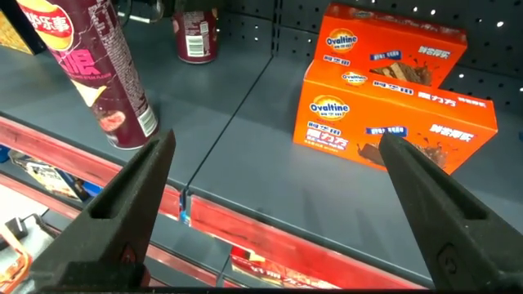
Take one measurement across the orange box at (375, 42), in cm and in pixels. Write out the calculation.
Physical size ≈ 17.4 cm
Edge pixels: (320, 30), (456, 60)
Size in the image = √((456 - 320)² + (60 - 30)²) = 139 px
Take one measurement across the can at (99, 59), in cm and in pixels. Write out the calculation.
Physical size ≈ 6.2 cm
Edge pixels: (70, 79), (126, 42)
Size in the image = √((126 - 70)² + (79 - 42)²) = 67 px
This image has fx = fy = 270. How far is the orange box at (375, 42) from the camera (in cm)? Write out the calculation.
Depth = focal length · physical size / size in the image = 270 · 17.4 / 139 = 33.8 cm
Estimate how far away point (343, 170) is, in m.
0.318
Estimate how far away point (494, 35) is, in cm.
33.3
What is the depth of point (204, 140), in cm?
33.9
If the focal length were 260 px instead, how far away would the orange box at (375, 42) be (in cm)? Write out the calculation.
Depth = focal length · physical size / size in the image = 260 · 17.4 / 139 = 32.5 cm
